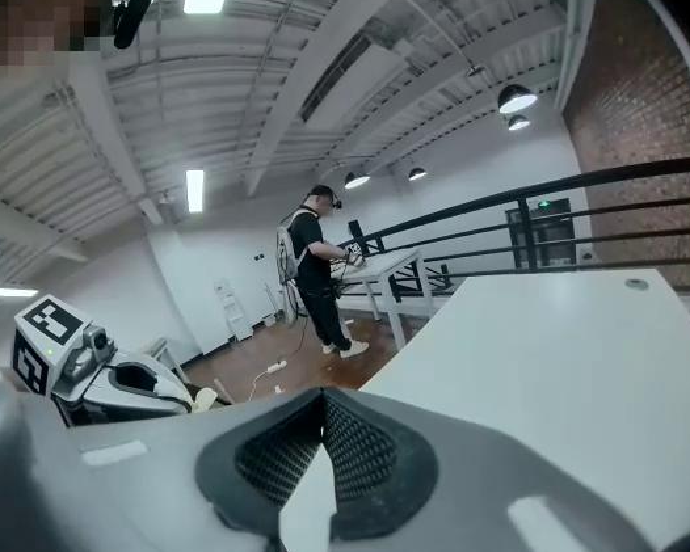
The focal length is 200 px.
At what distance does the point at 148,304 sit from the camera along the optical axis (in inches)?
99.28

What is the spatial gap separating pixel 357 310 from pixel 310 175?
3487 millimetres

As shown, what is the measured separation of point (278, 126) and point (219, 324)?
3328 mm

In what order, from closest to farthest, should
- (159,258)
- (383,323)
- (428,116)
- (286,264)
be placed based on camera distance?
(286,264), (383,323), (159,258), (428,116)

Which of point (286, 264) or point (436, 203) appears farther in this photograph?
point (436, 203)

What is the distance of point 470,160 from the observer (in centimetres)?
418.1

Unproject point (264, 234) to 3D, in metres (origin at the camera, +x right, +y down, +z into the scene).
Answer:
(-1.637, -0.878, 3.835)

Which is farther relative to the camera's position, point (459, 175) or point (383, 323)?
point (459, 175)

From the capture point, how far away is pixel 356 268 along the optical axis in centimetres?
162.0

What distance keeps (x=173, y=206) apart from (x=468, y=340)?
435.6 centimetres

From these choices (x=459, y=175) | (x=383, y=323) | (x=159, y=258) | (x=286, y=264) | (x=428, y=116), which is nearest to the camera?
(x=286, y=264)

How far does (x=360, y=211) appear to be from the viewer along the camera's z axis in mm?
5111

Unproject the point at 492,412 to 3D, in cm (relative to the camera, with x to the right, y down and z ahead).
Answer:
(20.1, 17.6, 19.8)

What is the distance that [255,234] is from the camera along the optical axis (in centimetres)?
372.5

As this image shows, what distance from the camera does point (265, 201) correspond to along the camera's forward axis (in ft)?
12.619

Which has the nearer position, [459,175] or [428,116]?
[428,116]

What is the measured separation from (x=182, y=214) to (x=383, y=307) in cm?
376.5

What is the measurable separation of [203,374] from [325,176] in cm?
474.1

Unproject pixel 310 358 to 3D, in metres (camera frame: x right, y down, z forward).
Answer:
(-0.346, 0.837, 1.881)

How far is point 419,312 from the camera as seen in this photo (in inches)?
76.09

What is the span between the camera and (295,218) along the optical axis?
1.415m

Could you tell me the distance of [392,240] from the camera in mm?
5693

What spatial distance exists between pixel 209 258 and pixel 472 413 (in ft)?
13.213
